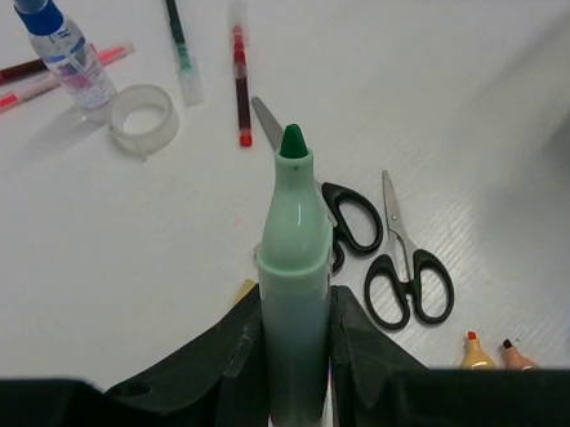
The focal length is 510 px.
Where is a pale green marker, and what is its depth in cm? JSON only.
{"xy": [294, 245], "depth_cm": 9.8}
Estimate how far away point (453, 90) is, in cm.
39.4
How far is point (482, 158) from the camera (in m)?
0.37
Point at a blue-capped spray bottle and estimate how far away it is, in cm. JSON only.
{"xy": [57, 39], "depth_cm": 31.3}
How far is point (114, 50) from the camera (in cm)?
41.1
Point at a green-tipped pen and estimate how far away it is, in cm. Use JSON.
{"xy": [178, 32], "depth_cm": 41.2}
